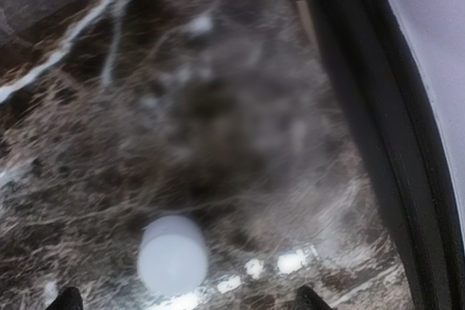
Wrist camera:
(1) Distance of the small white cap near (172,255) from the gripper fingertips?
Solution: about 2.2 cm
